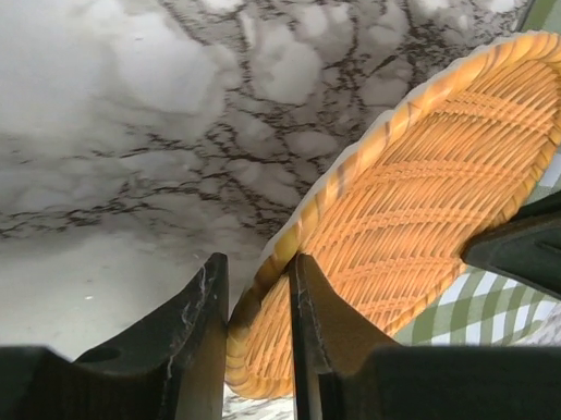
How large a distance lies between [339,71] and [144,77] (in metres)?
0.072

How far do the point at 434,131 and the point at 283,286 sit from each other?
0.255 feet

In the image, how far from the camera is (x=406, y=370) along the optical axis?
0.033m

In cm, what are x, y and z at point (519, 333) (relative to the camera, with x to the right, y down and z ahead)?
(22.8, 11.8, 44.6)

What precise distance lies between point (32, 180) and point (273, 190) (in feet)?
0.275

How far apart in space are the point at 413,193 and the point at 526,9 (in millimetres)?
110

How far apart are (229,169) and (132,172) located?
0.112 ft

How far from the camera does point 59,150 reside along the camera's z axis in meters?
0.127

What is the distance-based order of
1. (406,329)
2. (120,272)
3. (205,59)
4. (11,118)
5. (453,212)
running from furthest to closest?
(406,329)
(453,212)
(120,272)
(205,59)
(11,118)

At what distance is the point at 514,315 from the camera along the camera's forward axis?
42.1 centimetres

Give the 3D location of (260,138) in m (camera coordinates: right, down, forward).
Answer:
(-0.007, -0.025, 0.164)

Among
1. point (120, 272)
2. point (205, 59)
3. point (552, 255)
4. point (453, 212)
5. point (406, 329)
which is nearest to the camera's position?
point (205, 59)

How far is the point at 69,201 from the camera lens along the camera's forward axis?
0.135 metres

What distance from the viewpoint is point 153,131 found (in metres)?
0.139

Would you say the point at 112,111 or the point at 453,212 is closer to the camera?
the point at 112,111

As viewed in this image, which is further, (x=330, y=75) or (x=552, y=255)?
(x=552, y=255)

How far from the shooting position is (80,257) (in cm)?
14.7

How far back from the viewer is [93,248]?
0.484ft

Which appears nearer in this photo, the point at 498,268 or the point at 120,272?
the point at 120,272

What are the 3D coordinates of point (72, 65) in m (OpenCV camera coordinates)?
(-0.052, -0.036, 0.118)

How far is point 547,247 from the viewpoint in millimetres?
233

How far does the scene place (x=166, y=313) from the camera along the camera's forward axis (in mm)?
94

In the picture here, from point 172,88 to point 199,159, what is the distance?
0.026 metres
